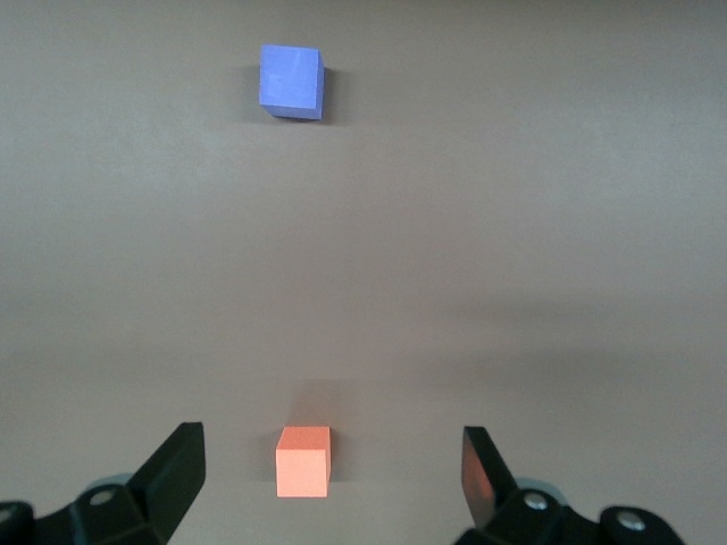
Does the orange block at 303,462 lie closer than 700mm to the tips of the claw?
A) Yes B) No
A)
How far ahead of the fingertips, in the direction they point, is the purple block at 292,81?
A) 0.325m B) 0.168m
A)
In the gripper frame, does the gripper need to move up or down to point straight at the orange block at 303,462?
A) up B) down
B)
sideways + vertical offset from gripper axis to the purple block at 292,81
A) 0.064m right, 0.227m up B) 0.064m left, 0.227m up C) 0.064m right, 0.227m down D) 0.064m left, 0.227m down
B)
